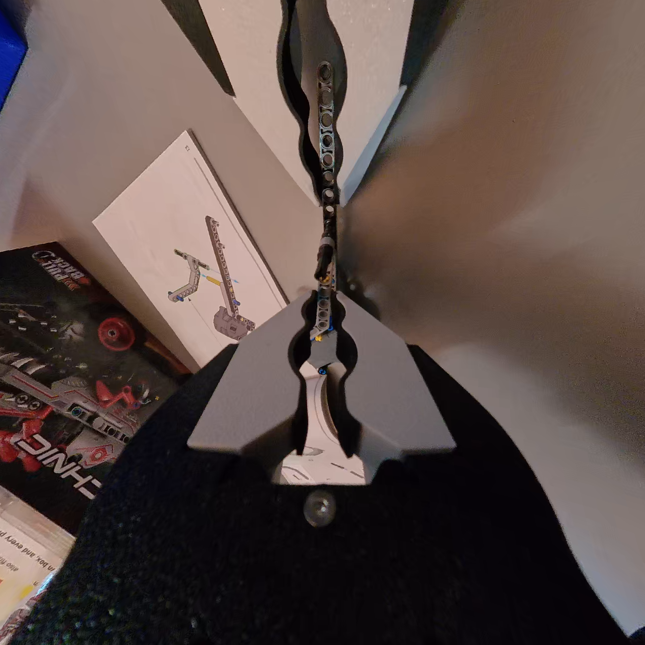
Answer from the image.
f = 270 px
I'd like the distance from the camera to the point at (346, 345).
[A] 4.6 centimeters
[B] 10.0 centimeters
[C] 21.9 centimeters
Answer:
[B] 10.0 centimeters
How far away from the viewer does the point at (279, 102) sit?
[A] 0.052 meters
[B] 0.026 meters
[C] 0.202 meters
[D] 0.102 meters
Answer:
[D] 0.102 meters
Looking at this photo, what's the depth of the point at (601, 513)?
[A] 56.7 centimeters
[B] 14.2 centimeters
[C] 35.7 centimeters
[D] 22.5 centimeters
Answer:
[D] 22.5 centimeters
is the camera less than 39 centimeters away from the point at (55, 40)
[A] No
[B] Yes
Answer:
[B] Yes
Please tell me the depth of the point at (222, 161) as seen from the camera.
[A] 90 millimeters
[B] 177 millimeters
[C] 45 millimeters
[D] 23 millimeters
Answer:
[B] 177 millimeters
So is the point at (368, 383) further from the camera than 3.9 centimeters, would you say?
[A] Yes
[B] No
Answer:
[A] Yes
